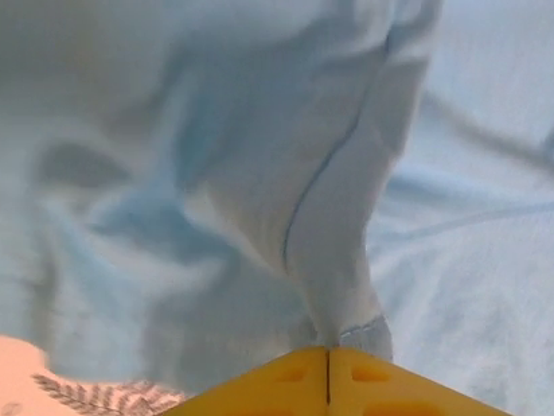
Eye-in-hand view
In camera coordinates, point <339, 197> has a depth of 0.157 m.
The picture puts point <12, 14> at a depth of 0.159 m.
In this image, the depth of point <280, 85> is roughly 0.165 m.
